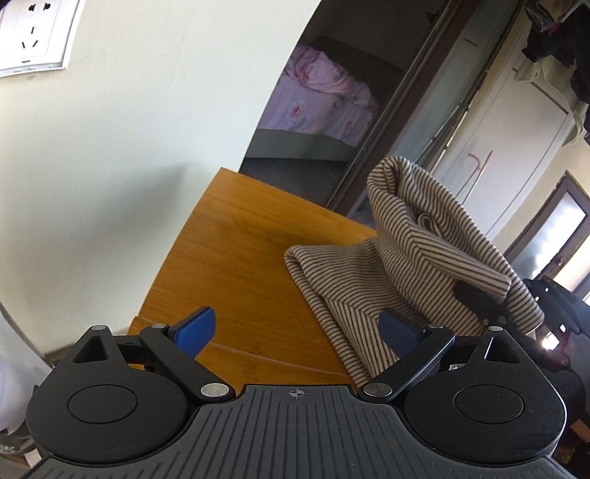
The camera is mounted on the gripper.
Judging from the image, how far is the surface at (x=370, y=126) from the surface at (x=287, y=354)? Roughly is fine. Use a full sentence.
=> distance from the surface at (x=370, y=126) to the surface at (x=287, y=354) is roughly 109 centimeters
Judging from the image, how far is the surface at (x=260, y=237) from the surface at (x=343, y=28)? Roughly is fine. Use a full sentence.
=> distance from the surface at (x=260, y=237) to the surface at (x=343, y=28) is roughly 320 centimeters
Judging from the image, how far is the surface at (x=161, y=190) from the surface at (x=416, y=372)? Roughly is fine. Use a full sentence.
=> distance from the surface at (x=161, y=190) to the surface at (x=416, y=372) is roughly 42 centimeters
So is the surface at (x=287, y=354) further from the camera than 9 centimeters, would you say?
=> Yes
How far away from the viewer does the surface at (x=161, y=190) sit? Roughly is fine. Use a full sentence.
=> The distance from the camera to the surface at (x=161, y=190) comes out to 39 centimeters.
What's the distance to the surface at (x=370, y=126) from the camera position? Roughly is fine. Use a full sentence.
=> From the viewpoint of this photo, the surface at (x=370, y=126) is 106 centimeters away.
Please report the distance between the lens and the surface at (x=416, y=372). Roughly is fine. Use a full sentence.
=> The picture puts the surface at (x=416, y=372) at a depth of 7 centimeters.
